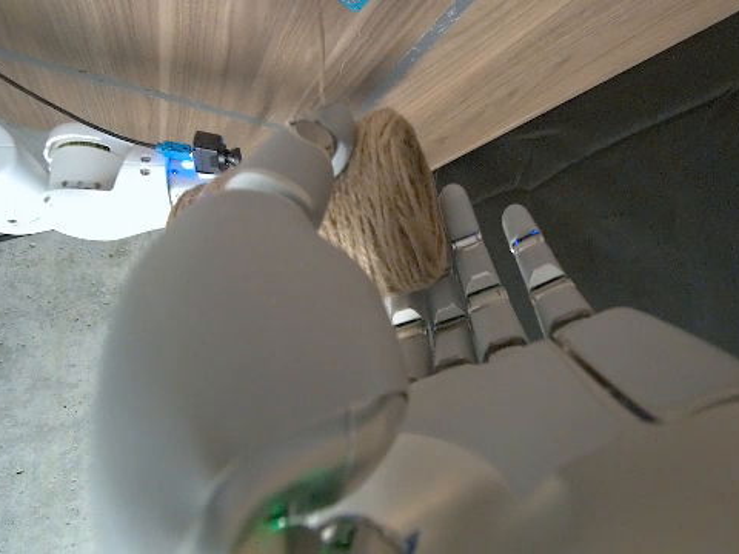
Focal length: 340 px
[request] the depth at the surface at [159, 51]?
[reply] 44.9 centimeters
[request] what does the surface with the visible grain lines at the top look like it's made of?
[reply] wood or wood-look laminate
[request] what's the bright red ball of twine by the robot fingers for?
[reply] the twine by the fingers is actually tan brown, not bright red, and the photo doesn't show what it's for.
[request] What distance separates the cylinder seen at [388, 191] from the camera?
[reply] 11.7 centimeters
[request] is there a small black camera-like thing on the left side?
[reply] yes, there's a small black camera-like device on the left.
